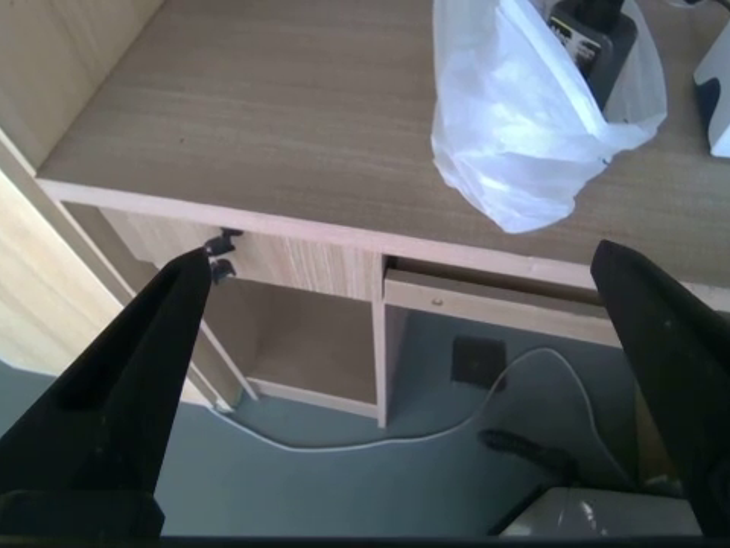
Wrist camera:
Estimate the camera's range to the bag at pixel column 536, row 105.
319 millimetres

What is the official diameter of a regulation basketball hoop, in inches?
A regulation basketball hoop has an inside diameter of 18 inches.

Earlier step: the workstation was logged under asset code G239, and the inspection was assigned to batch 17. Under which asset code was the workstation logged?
Asset code G239.

How far is the point at column 277, row 125 from me, looking through this camera?
473 millimetres

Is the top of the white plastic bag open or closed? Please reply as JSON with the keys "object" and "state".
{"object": "white plastic bag", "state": "open"}

What distance separates the point at column 539, row 49 from the camera?
316 millimetres

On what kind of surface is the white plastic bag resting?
It is resting on a flat surface with a brown wood-grain finish.

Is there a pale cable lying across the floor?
Yes, a pale cable runs across the floor.

